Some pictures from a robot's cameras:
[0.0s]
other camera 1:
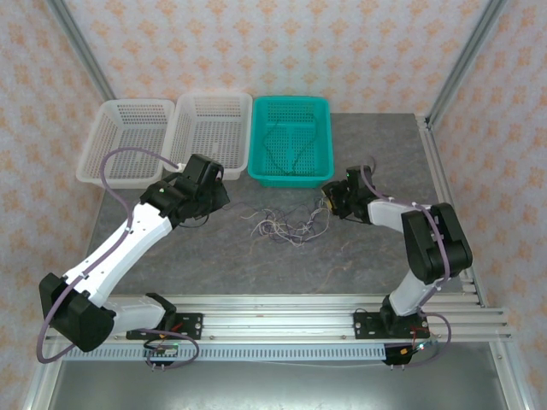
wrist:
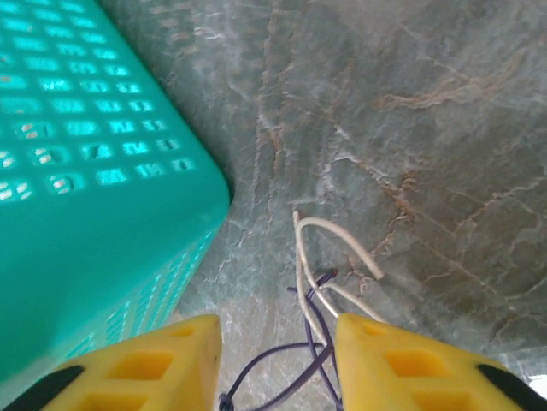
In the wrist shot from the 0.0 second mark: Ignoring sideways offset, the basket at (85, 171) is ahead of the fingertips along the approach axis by 1 in.
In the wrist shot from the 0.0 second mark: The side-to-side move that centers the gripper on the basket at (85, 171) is 2 in left.
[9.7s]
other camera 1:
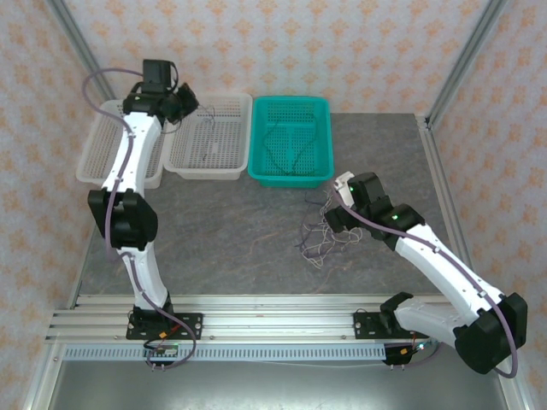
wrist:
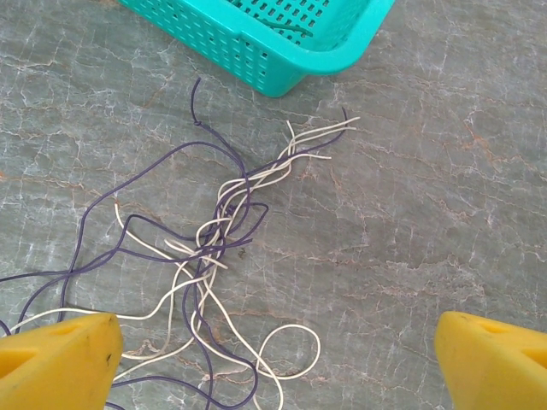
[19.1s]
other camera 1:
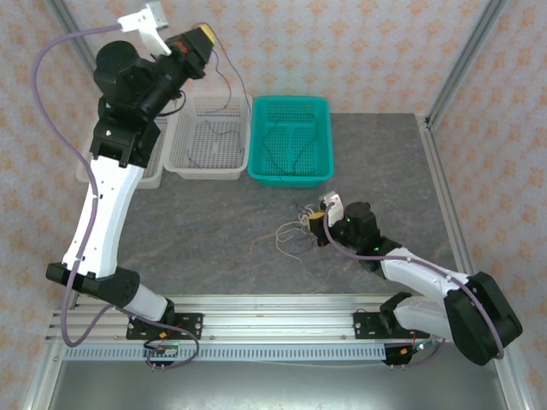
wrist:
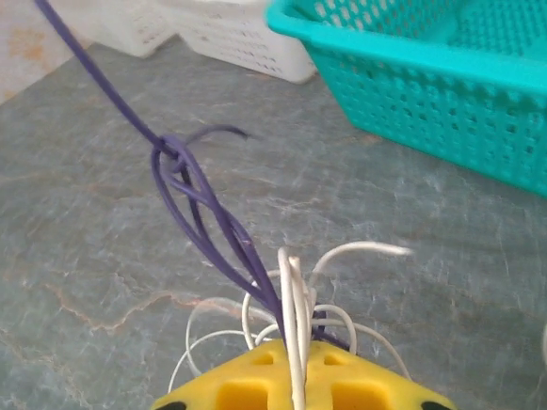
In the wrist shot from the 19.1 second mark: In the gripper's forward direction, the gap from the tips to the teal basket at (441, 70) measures 4 in.
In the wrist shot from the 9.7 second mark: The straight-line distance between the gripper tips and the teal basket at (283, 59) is 6 in.
